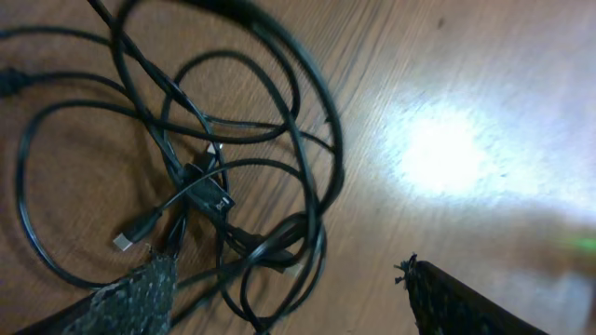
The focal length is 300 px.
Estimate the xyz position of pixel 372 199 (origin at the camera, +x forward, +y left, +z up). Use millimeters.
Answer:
(217, -53, -23)

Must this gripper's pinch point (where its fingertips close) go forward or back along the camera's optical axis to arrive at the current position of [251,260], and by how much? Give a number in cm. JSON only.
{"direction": "forward", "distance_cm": 9.0}

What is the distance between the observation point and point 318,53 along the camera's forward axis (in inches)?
8.48

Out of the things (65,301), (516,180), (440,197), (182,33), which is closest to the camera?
(65,301)

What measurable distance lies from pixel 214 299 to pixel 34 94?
0.502ft

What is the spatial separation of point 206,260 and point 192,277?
12 millimetres

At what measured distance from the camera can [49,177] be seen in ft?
0.53

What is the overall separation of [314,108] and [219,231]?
0.338 feet

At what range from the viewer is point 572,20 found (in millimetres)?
300

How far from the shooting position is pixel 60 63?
0.17m

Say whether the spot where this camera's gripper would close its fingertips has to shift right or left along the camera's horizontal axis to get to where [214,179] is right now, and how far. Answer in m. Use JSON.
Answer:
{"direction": "left", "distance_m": 0.051}

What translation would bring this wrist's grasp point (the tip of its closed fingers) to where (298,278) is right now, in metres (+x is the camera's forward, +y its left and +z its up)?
(0.100, -0.001, -0.038)

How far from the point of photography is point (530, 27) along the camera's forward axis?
28.2cm

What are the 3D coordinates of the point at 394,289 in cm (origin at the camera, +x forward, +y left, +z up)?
(21.5, -6.8, -8.7)

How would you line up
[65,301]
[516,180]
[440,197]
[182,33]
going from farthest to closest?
[516,180]
[440,197]
[182,33]
[65,301]

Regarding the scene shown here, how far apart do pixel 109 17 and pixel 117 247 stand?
136 millimetres

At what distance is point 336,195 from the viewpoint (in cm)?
20.8

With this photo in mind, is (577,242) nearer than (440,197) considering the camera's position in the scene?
No

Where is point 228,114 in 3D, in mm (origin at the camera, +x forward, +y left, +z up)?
(193, 45, 34)

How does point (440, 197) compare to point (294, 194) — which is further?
point (440, 197)

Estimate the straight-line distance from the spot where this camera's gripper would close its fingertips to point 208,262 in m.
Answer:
0.10

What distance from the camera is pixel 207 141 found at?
0.19m

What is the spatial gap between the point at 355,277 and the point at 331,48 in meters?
0.16

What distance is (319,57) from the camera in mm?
215

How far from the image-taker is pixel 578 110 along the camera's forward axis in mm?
291

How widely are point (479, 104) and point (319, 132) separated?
0.15 meters

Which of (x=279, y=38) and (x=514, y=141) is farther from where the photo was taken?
(x=514, y=141)
